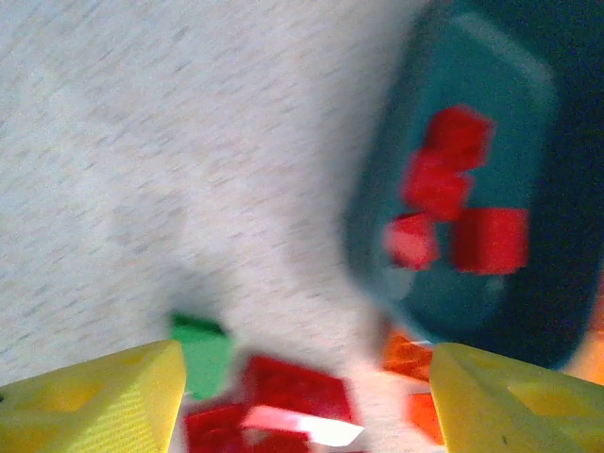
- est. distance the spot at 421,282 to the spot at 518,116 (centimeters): 15.5
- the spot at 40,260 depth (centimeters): 17.5
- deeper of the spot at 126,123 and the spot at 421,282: spot at 421,282
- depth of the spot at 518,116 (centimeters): 28.4
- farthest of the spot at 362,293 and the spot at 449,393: spot at 362,293
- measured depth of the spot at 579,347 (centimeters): 21.6
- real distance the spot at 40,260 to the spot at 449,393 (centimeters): 18.5
